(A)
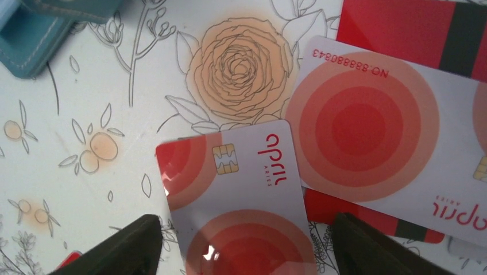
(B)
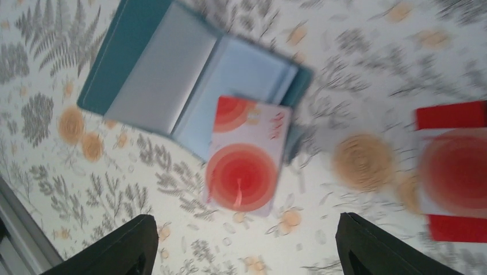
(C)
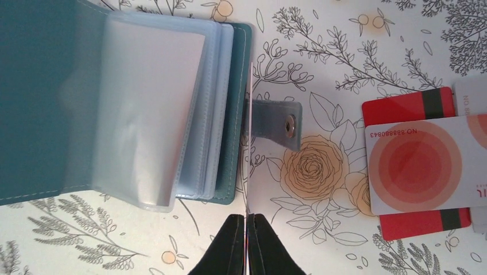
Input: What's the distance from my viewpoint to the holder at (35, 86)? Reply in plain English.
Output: About 110 mm from the camera.
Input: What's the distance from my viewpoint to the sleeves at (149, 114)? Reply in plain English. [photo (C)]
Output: Looks like 131 mm.
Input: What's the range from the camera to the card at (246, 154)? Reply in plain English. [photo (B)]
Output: 183 mm or so.
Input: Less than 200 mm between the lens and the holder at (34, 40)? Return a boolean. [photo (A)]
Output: true
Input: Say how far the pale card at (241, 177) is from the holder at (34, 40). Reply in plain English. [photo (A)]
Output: About 95 mm.
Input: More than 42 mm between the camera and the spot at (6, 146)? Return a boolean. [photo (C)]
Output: true
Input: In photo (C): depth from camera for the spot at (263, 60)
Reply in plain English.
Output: Maybe 144 mm.
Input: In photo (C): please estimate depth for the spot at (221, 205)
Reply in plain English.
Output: I'd say 148 mm.
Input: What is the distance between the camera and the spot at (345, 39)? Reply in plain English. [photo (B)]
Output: I'd estimate 177 mm.
